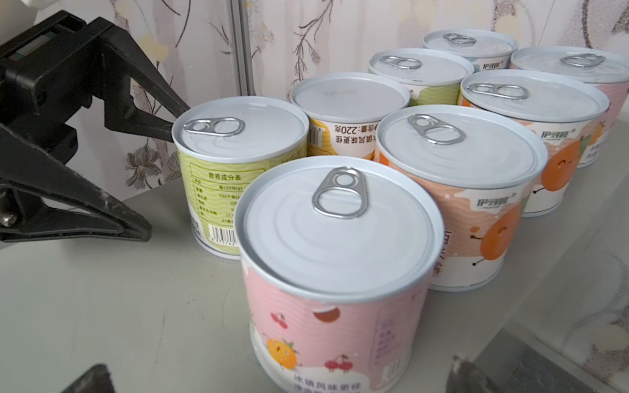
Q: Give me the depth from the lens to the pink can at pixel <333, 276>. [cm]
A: 10.8
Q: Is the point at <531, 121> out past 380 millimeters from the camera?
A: no
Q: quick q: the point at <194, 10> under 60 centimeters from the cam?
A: no
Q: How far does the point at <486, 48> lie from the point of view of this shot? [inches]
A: 11.6
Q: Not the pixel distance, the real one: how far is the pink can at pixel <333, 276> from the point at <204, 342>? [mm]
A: 81
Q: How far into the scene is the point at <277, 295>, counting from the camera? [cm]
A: 10.5
